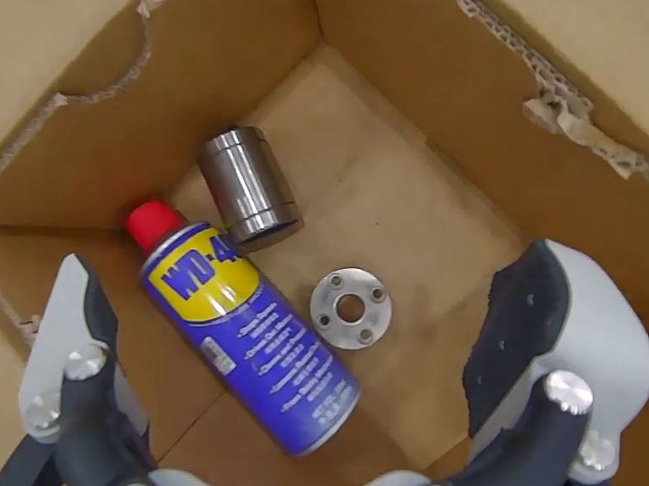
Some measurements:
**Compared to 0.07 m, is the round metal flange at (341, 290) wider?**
No.

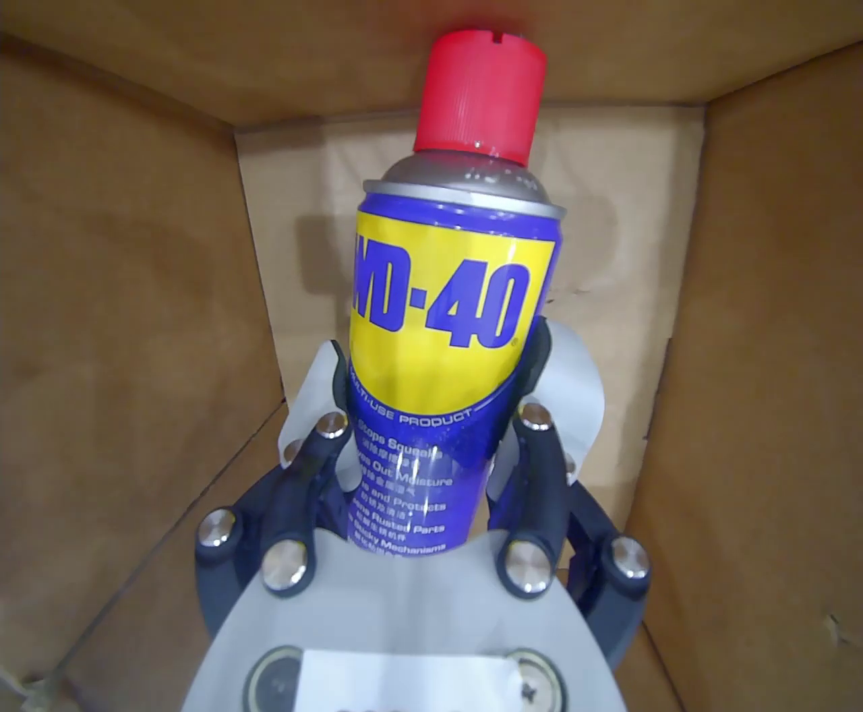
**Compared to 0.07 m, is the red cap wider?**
No.

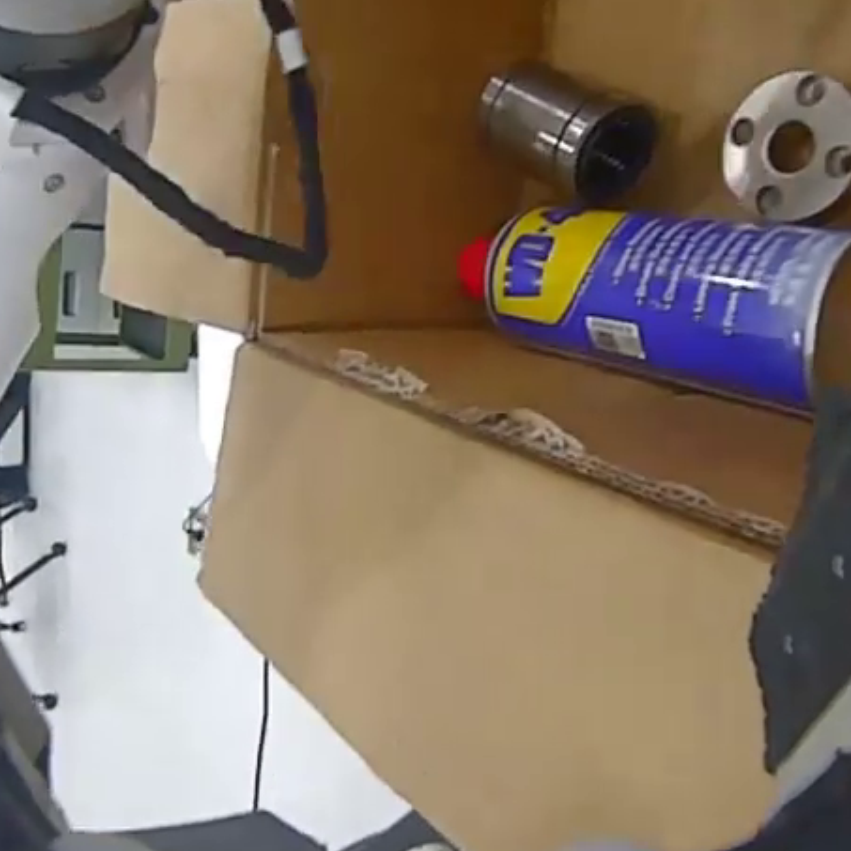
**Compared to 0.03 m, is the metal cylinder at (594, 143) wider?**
Yes.

